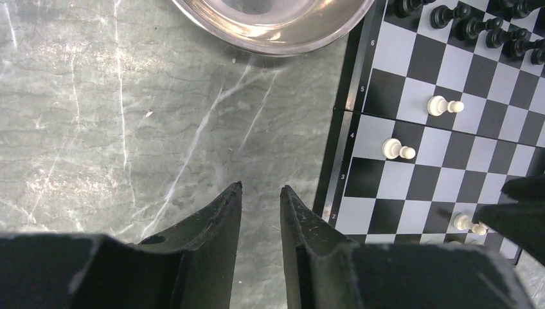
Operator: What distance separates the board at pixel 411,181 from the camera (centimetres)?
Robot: The camera is 23.3 centimetres from the board at pixel 411,181.
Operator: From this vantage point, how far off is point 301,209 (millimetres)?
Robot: Estimated at 105 millimetres.
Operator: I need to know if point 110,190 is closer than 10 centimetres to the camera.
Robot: Nope.
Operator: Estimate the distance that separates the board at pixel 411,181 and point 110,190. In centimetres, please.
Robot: approx 22.7 centimetres
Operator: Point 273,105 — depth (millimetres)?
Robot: 194 millimetres or so.
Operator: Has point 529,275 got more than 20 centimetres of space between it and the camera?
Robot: Yep.
